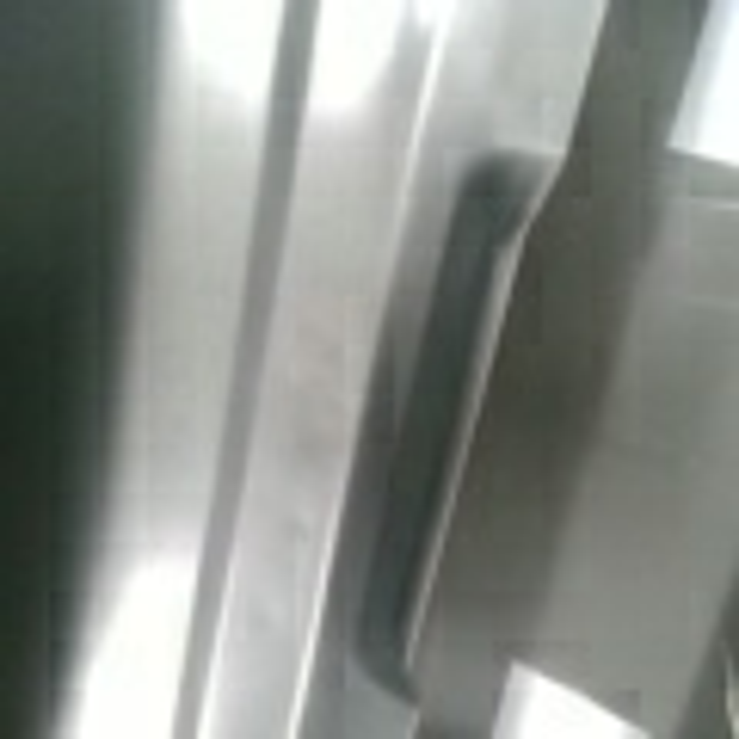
> How far does the surface at x=181, y=89 lie from the point of view of this shot?
15.8 cm.
> Can you tell me whether the surface at x=70, y=341 or the surface at x=643, y=711 is closer to the camera?
The surface at x=70, y=341.
> Along the viewing direction, how far away is the surface at x=27, y=637?
19.6 cm.
